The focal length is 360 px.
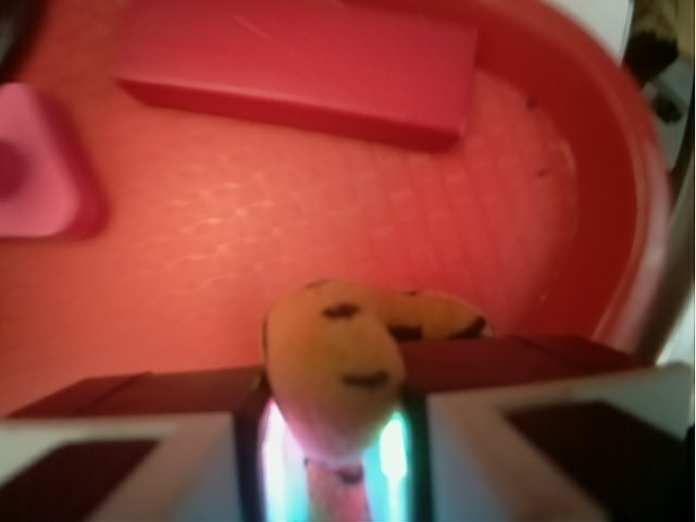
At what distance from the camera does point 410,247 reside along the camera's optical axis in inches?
4.01

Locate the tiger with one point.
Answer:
(338, 359)

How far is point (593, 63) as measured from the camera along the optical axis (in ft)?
0.280

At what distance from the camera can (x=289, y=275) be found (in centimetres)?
10.3

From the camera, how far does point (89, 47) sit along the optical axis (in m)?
0.105

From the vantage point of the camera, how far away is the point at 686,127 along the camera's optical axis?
0.099 meters

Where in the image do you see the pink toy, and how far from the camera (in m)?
[38,164], 0.091 m

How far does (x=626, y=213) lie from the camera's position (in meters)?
0.088

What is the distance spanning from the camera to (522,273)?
0.101m

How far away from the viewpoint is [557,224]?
0.100 metres

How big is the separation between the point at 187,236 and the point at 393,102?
6.7 centimetres

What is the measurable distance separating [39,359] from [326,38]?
12.6 centimetres

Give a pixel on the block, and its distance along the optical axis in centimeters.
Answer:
(305, 71), 8.7 centimeters

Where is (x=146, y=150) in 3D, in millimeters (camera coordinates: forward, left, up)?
(104, 55, 34)

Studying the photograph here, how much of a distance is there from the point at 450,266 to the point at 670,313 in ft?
0.197

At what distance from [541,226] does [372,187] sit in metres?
0.050

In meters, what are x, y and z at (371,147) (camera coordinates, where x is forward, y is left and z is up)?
(0.102, -0.012, 0.034)
